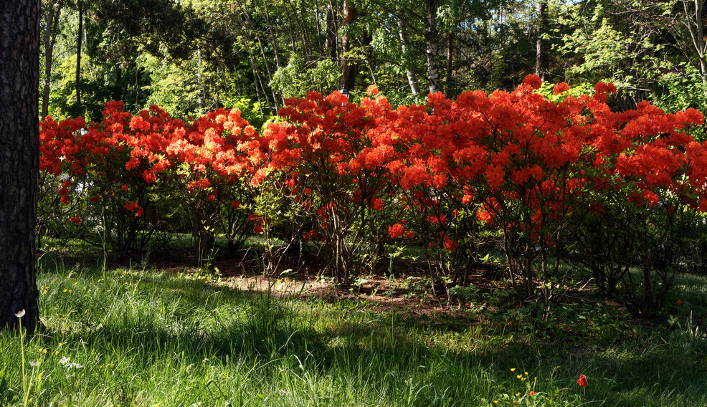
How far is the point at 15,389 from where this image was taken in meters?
2.29

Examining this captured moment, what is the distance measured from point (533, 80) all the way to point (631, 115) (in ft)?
3.17

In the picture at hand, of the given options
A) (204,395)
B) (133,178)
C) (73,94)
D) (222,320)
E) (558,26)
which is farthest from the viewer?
(73,94)

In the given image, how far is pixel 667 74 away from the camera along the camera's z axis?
12.9m

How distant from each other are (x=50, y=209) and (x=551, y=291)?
6.04 metres

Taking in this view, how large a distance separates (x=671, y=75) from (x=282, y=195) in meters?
11.8

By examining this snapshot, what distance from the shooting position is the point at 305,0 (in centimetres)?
1295

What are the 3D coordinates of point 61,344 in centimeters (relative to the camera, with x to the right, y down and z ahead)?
(-137, 66, 248)

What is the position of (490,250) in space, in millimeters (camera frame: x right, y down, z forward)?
(1755, 598, 6548)

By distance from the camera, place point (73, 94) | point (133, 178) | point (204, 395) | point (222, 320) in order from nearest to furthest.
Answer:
point (204, 395), point (222, 320), point (133, 178), point (73, 94)

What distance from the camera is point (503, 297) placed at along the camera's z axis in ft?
14.8

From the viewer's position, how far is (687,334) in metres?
3.81

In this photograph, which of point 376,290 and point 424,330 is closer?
point 424,330

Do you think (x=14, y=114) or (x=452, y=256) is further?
(x=452, y=256)

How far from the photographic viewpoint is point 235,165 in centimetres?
528

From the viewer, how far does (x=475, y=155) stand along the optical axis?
3590 mm

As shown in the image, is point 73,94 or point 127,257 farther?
point 73,94

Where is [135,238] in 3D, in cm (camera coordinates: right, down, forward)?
(-275, 45, 663)

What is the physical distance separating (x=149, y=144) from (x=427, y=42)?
8050mm

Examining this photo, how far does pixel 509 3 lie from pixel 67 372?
12.1 m

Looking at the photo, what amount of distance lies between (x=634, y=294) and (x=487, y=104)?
2350mm

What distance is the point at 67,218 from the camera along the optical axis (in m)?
6.73

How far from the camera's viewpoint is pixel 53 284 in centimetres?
417
